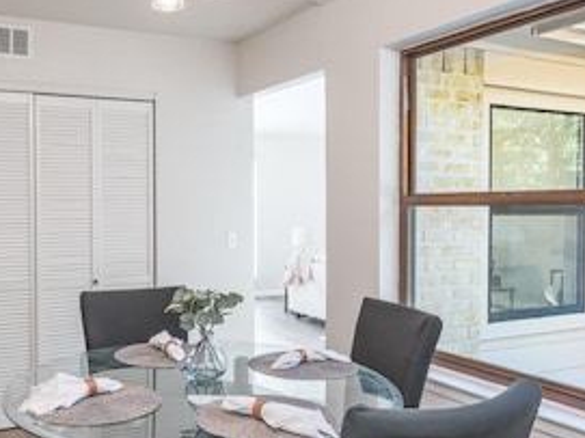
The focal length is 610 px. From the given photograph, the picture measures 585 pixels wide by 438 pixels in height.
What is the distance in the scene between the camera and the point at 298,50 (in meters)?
3.60

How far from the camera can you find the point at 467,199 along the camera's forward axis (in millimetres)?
2822

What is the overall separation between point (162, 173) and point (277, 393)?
2.29m

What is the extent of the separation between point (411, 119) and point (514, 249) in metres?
0.78

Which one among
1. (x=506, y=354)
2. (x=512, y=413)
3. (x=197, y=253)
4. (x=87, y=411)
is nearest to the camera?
(x=512, y=413)

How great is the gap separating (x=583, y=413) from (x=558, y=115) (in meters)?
1.09

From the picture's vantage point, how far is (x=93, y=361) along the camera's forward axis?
90.1 inches

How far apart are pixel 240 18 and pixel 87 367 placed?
2302 mm

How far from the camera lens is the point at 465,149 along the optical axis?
2.92 m

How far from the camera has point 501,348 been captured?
109 inches

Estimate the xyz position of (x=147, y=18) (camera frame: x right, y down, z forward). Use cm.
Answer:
(-88, -120, 356)

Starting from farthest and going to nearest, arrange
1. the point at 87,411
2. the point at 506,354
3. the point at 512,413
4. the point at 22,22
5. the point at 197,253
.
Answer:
1. the point at 197,253
2. the point at 22,22
3. the point at 506,354
4. the point at 87,411
5. the point at 512,413

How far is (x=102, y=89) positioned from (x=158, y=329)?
1.70m

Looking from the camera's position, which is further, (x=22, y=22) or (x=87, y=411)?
(x=22, y=22)

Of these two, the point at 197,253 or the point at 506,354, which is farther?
the point at 197,253

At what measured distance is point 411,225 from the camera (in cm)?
311

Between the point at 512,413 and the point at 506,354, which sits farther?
the point at 506,354

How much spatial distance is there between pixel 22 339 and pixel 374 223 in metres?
2.15

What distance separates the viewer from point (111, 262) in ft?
12.4

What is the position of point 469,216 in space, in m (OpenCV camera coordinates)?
(0.76, -0.01, 2.91)

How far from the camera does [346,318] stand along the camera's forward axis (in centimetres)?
332

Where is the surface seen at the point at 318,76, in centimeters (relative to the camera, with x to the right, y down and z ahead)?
(12, -82, 356)

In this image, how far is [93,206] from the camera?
12.1 ft
